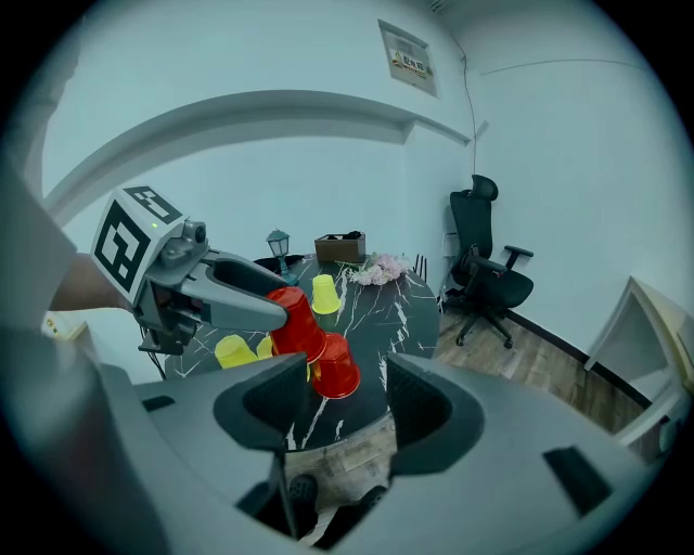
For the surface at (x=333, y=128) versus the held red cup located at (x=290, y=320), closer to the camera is the held red cup located at (x=290, y=320).
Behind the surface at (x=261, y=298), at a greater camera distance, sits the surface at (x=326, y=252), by 0.564 metres.
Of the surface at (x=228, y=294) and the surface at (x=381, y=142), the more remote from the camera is the surface at (x=381, y=142).
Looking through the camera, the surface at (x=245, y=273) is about 0.183 metres away.
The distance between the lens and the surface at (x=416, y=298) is 0.407 metres.
